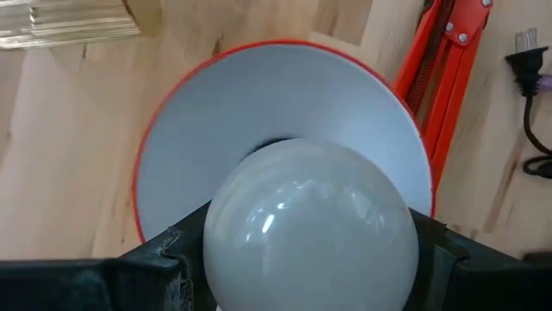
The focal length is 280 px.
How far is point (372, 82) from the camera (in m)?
0.114
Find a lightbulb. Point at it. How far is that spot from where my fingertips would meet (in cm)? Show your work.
Where the fingertips would meet: at (304, 207), depth ≈ 11.0 cm
Lightbulb: at (311, 238), depth ≈ 6.6 cm
Forward = object depth − fingertip depth = 6.6 − 11.0 = -4.4 cm
Right of the fingertips ≈ -0.2 cm
Down from the fingertips ≈ 0.0 cm
Distance = √(forward² + right² + down²) = √((-4.4)² + (-0.2)² + 0.0²) = 4.4 cm
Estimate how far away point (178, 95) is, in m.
0.113
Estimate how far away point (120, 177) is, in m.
0.235
